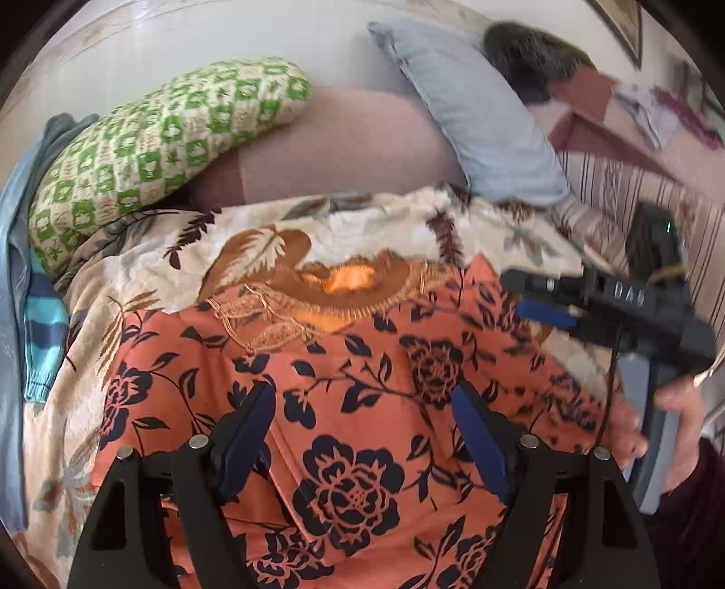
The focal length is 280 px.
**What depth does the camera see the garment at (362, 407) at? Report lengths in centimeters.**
Around 18.5 centimeters.

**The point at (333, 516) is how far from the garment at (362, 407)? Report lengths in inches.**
It's about 3.2 inches.

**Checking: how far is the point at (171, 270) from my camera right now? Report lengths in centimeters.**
Approximately 29.7 centimeters.

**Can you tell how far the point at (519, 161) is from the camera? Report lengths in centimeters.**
43.8 centimeters.

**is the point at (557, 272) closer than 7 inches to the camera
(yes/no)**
No.

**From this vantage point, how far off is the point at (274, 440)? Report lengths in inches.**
I'd estimate 6.6 inches.

